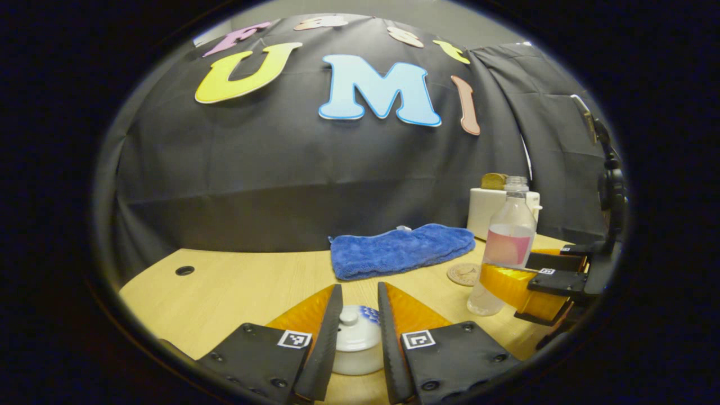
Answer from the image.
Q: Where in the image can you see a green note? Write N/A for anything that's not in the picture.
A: N/A
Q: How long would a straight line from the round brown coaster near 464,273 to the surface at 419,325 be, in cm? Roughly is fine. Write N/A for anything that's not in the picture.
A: 29 centimeters
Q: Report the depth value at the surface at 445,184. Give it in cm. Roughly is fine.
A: 54 centimeters
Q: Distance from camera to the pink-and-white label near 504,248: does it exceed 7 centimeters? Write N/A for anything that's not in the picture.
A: Yes
